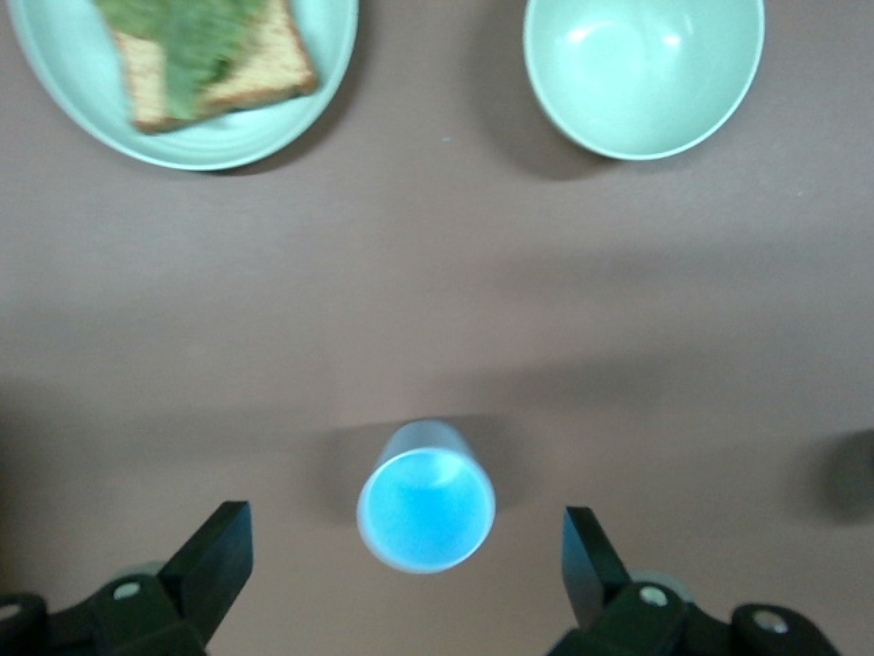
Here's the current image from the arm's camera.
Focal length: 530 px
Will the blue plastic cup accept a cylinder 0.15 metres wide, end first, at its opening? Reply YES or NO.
NO

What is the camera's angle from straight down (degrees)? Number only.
10

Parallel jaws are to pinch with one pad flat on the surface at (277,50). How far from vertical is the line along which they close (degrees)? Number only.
8

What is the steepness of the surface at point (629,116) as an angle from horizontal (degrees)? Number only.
20

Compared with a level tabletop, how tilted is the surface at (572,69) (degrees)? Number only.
18

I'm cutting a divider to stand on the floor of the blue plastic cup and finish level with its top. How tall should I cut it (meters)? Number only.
0.08

